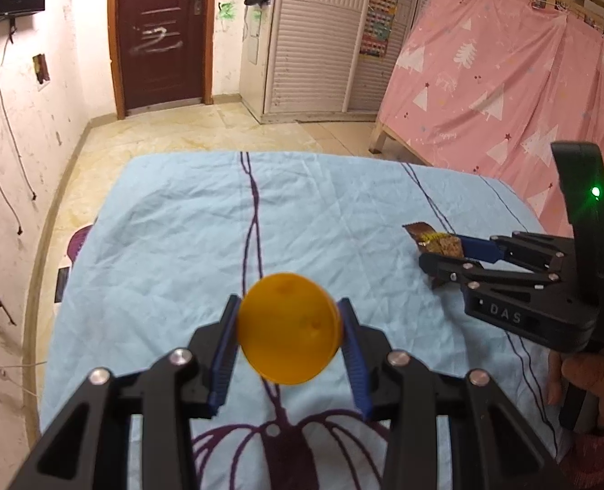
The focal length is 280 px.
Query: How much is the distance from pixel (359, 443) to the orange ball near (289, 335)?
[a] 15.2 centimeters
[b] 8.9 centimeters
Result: b
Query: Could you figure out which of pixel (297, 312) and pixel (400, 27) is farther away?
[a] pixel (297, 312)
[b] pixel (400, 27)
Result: b
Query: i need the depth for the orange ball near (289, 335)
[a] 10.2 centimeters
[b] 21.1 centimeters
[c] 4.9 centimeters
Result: a
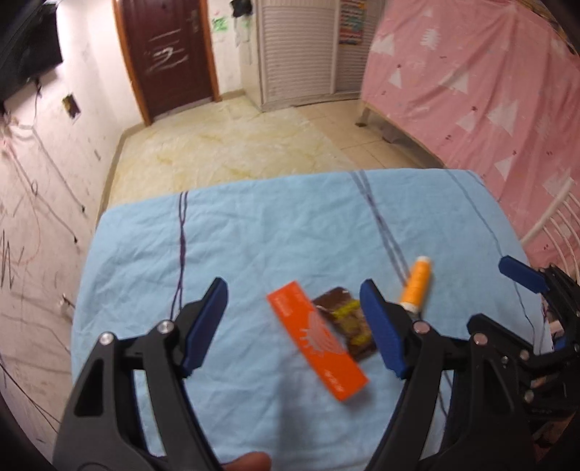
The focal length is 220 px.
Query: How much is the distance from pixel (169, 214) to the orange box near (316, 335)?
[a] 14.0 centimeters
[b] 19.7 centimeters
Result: b
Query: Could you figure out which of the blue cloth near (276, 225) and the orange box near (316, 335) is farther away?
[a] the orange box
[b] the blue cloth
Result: b
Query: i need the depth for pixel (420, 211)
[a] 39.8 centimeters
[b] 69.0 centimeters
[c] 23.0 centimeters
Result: c
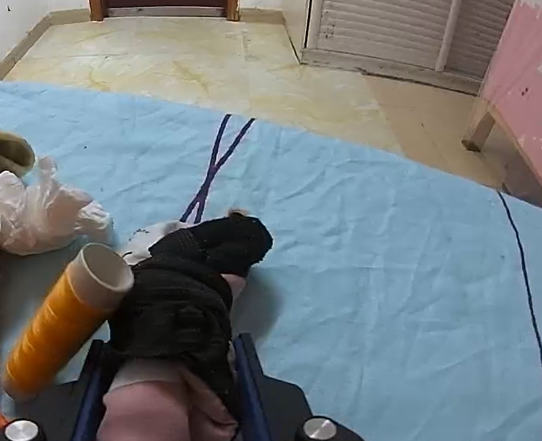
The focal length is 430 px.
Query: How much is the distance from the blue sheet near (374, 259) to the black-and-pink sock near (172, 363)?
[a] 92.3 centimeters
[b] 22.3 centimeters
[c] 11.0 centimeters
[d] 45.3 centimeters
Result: c
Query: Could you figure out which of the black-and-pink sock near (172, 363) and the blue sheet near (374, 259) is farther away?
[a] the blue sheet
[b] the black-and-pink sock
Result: a
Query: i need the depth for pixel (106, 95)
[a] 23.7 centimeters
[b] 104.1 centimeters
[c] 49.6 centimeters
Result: a
